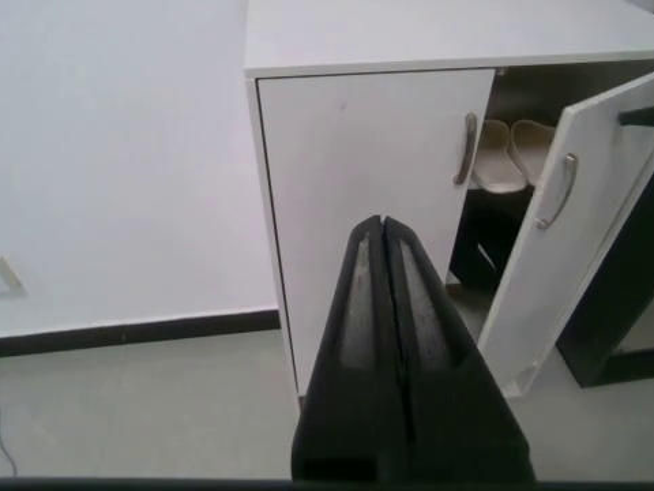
* **measured depth of the spot at (x=45, y=441):** 41.9 inches.
* **distance to the spot at (x=650, y=288) minus distance to the spot at (x=476, y=23):** 11.5 inches.
* **closer to viewer the spot at (x=147, y=42) vs the spot at (x=143, y=403):** The spot at (x=147, y=42).
* **est. distance the spot at (x=476, y=23) to the spot at (x=485, y=285):** 18.4 inches.
* **the spot at (x=176, y=210) observed depth:** 37.7 inches.
